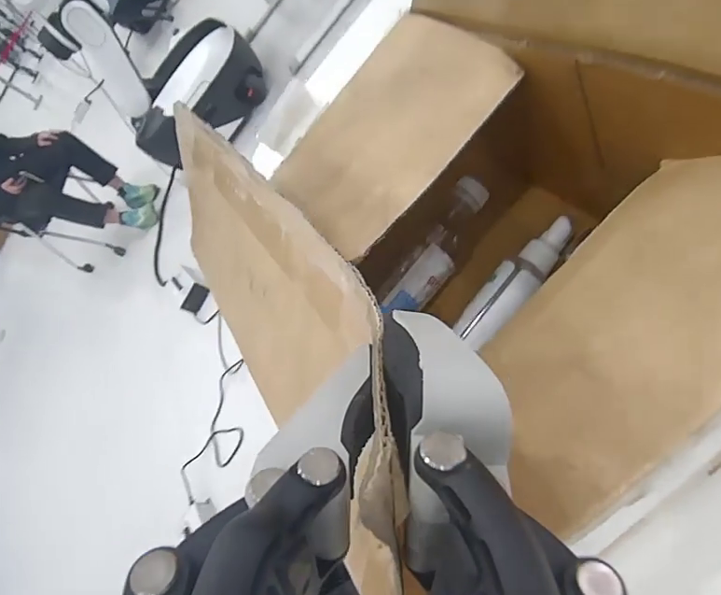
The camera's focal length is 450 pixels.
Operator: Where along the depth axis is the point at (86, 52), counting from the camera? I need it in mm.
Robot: Approximately 1886 mm.
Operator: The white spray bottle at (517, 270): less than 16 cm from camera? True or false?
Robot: false
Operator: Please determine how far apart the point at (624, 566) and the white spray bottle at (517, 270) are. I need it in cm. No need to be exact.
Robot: Somewhere around 20 cm.
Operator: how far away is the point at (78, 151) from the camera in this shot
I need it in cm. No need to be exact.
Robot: Looks like 230 cm.
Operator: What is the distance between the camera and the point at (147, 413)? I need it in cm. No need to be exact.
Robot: 188 cm from the camera.
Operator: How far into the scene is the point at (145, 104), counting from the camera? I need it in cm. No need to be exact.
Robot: Looks like 209 cm.
